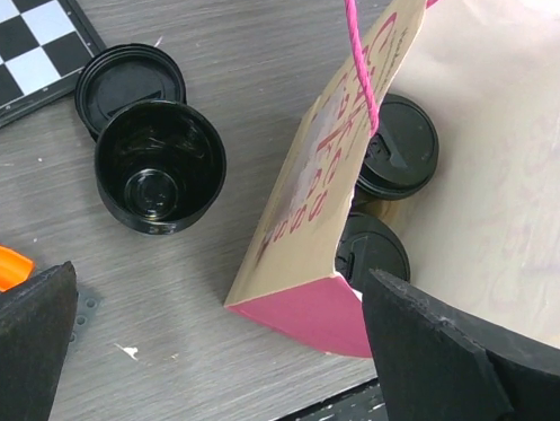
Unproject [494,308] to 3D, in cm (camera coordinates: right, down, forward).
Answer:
(11.8, 5.5, 28.2)

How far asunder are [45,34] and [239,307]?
300 millimetres

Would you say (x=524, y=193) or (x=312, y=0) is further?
(x=312, y=0)

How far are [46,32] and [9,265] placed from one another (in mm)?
214

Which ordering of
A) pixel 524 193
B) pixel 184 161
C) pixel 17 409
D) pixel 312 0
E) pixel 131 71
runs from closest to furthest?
1. pixel 17 409
2. pixel 524 193
3. pixel 184 161
4. pixel 131 71
5. pixel 312 0

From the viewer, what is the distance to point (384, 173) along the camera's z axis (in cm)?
38.7

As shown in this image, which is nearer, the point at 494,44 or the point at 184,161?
the point at 494,44

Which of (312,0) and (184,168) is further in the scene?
(312,0)

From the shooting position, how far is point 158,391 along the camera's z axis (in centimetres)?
40.9

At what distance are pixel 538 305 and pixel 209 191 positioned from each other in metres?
0.216

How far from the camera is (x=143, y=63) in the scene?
1.375 ft

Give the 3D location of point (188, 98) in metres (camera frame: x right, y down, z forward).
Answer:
(-0.090, -0.110, 0.474)

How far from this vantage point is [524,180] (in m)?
0.306

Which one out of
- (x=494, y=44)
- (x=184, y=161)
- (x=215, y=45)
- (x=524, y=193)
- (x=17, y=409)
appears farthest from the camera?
(x=215, y=45)

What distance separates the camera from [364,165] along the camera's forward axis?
0.382 metres

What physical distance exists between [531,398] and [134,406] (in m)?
0.390

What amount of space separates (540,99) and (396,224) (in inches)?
6.08

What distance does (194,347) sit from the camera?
16.77 inches

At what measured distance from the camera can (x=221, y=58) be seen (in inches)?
19.48

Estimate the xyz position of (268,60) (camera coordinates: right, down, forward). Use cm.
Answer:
(-1.3, -15.6, 51.1)

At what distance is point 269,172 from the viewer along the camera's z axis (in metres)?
0.484

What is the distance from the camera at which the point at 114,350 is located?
404 mm

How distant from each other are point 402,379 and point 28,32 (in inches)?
17.40
